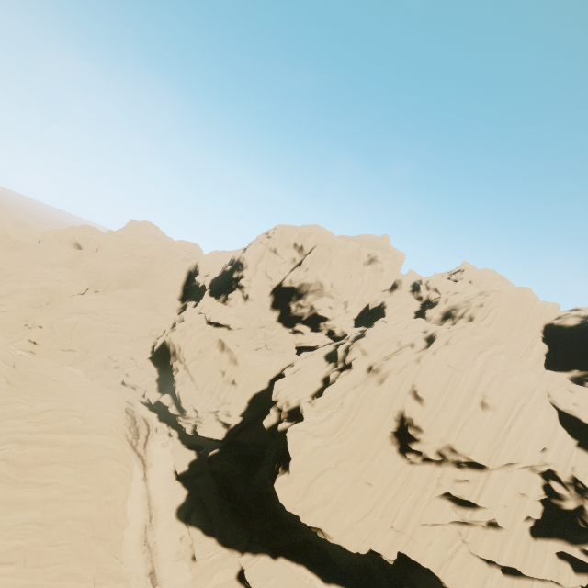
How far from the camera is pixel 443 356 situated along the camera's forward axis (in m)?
31.1

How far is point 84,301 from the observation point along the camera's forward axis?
179 feet

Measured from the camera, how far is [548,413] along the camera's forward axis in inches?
1086

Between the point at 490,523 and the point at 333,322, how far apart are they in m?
32.5

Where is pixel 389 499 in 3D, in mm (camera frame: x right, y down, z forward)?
(8697, 18781, 26891)

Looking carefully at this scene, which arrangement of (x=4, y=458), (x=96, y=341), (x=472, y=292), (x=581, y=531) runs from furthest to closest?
(x=96, y=341) > (x=472, y=292) > (x=581, y=531) > (x=4, y=458)

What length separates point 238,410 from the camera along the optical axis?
41.8 metres

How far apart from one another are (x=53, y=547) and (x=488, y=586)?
3583cm

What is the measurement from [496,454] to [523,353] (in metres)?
14.8

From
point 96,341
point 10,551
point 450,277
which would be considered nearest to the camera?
point 10,551

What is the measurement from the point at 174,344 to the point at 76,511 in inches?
971

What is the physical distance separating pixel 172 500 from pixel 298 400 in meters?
22.1

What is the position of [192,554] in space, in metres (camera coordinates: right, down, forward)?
(-11.68, 29.96, 33.81)

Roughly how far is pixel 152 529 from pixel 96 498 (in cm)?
1334

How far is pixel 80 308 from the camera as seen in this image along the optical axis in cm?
5197

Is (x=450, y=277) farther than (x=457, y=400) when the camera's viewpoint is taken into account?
Yes

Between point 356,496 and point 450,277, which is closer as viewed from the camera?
point 356,496

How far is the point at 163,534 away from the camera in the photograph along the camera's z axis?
115 feet

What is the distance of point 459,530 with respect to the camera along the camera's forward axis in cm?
2778

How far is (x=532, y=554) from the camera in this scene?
27.3 metres

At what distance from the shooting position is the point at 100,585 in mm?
23906

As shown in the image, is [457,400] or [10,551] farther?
[457,400]

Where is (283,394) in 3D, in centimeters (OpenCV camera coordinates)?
(-133, 1265, 3697)
